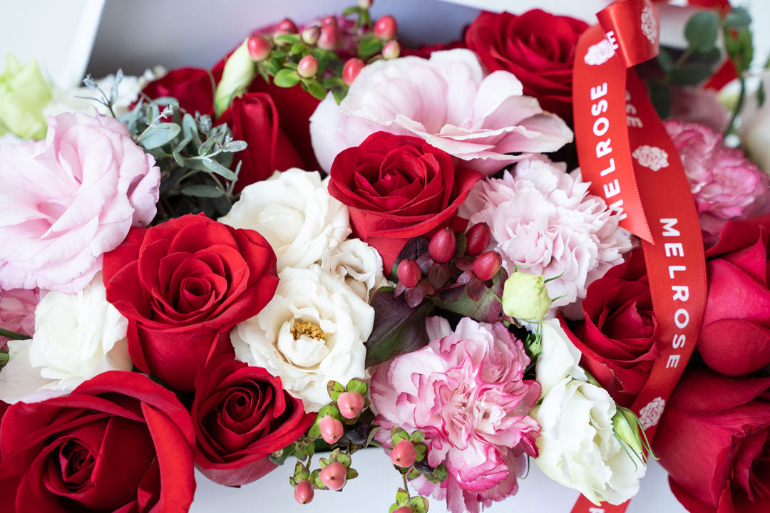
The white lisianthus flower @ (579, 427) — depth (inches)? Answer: ~10.1 in
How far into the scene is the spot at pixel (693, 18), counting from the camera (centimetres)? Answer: ~38.6 cm
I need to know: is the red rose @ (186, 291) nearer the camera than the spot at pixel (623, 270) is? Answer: Yes
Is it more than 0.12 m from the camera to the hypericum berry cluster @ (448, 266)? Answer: Yes
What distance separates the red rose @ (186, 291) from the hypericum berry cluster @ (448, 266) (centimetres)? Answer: ~8.9 cm
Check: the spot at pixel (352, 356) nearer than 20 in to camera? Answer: Yes
